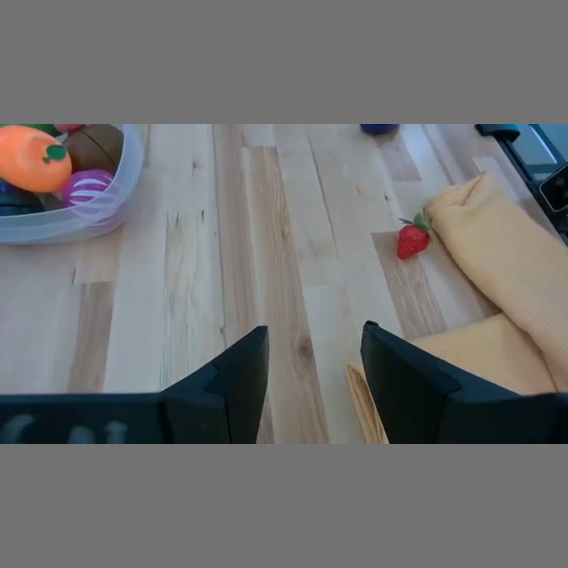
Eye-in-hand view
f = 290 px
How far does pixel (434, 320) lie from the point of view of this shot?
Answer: 27.9 cm
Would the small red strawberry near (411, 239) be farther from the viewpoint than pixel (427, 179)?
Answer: no
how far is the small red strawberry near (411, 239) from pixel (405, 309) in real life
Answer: 7.1 cm
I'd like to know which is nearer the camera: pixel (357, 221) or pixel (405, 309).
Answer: pixel (405, 309)
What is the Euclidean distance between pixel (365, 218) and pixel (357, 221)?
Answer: 1.0 cm
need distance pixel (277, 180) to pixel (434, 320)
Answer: 23.1 cm
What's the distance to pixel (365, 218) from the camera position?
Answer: 32.8 cm
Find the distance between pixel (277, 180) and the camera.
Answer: 34.3 cm
